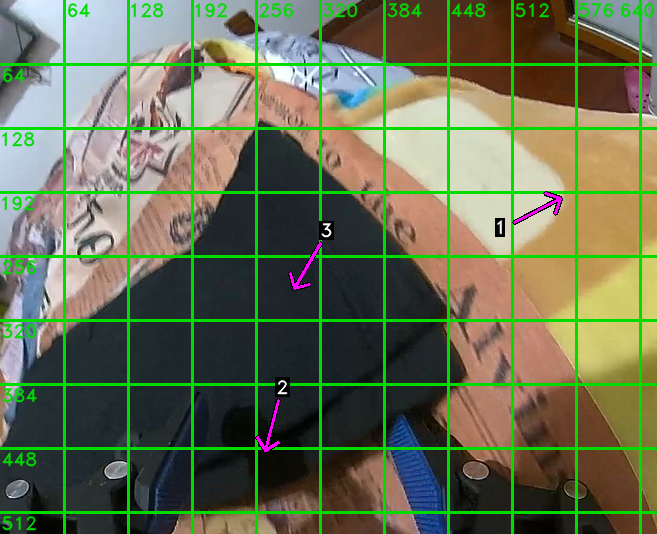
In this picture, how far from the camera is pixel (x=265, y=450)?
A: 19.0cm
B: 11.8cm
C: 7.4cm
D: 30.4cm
B: 11.8cm

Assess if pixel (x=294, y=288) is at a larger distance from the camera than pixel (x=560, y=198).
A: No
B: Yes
B: Yes

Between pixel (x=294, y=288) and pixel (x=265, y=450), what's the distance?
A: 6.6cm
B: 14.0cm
A: 6.6cm

